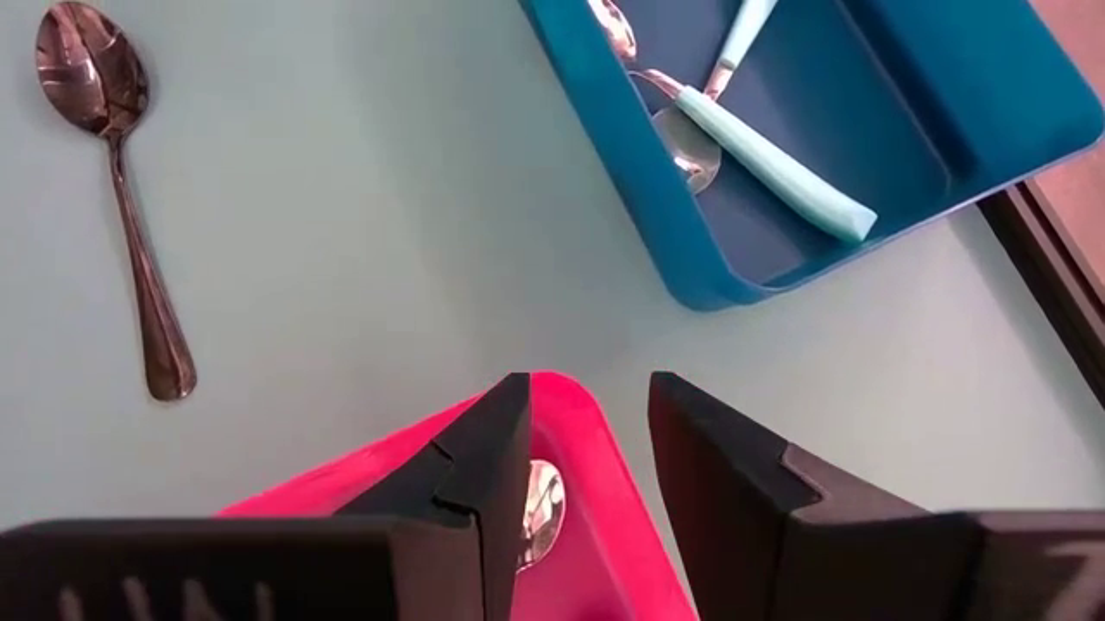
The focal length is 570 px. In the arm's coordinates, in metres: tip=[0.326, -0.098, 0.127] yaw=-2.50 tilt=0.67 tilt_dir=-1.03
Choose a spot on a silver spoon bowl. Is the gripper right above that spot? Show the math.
Silver spoon bowl: at (543, 501)
Where the gripper would land: (550, 455)
Offset right in the picture ≈ -0.003 m
Offset up in the picture ≈ -0.018 m
Picture right, in the arm's axes = (cos(yaw), sin(yaw)) = (cos(-2.50), sin(-2.50)) = (-0.801, -0.598)
Picture up, in the arm's axes = (-sin(yaw), cos(yaw)) = (0.598, -0.801)
Move = offset right × picture right + offset up × picture up = -0.003 × (-0.801, -0.598) + (-0.018) × (0.598, -0.801) = (-0.008, 0.016) m
Target = tip + move = (0.326, -0.098) + (-0.008, 0.016) = (0.318, -0.082) m
Length of the move = √((-0.008)² + 0.016²) = 0.018 m
Lined up (within 0.02 m)? 0.018 < 0.02, so yes
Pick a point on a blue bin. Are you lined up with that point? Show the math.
Blue bin: at (967, 156)
Where the gripper would land: (550, 455)
Offset right in the picture ≈ 0.210 m
Offset up in the picture ≈ 0.148 m
Picture right, in the arm's axes = (cos(yaw), sin(yaw)) = (cos(-2.50), sin(-2.50)) = (-0.801, -0.598)
Picture up, in the arm's axes = (-sin(yaw), cos(yaw)) = (0.598, -0.801)
Move = offset right × picture right + offset up × picture up = 0.210 × (-0.801, -0.598) + 0.148 × (0.598, -0.801) = (-0.080, -0.244) m
Target = tip + move = (0.326, -0.098) + (-0.080, -0.244) = (0.246, -0.342) m
Length of the move = √((-0.080)² + (-0.244)²) = 0.257 m
Lined up (within 0.02 m)? 0.257 ≥ 0.02, so no
